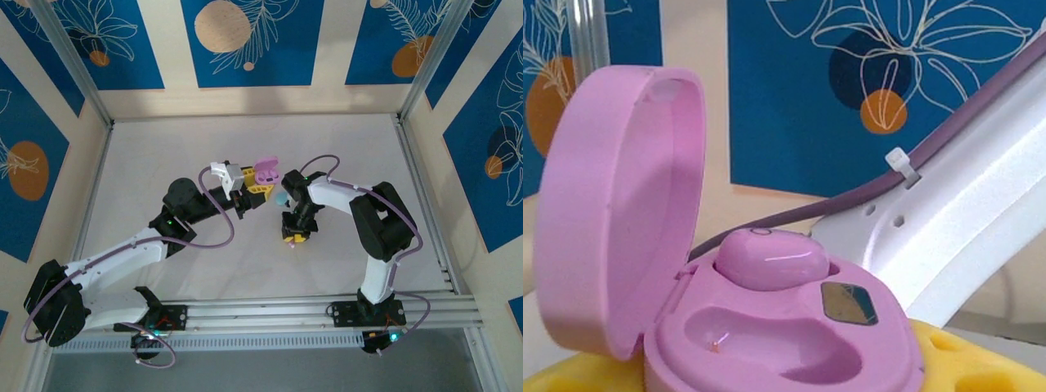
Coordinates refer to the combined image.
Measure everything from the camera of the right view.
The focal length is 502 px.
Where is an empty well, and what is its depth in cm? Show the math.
Position in the image: (776, 341)
Edge pixels: (688, 321), (861, 364)
Span in pixels = sqrt((861 - 688)**2 + (364 - 321)**2) = 178 px
Actual span ~ 2.5 cm
Distance = focal length * actual span / span in pixels = 502 * 2.5 / 178 = 7.1 cm
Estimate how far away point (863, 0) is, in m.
0.635
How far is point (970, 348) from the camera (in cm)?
7.5
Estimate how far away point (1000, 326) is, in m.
0.693
